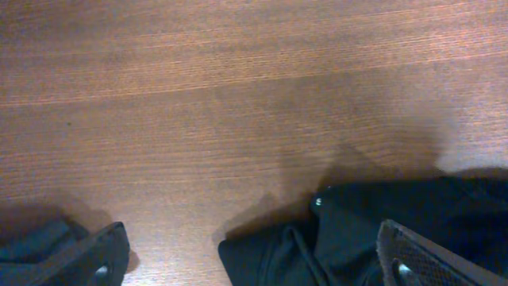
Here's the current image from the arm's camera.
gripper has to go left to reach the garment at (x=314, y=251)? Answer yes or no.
no
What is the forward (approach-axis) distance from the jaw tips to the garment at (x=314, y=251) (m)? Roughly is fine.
0.11m
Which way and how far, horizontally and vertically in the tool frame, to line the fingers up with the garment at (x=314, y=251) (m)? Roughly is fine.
0.06m to the right, then 0.13m down
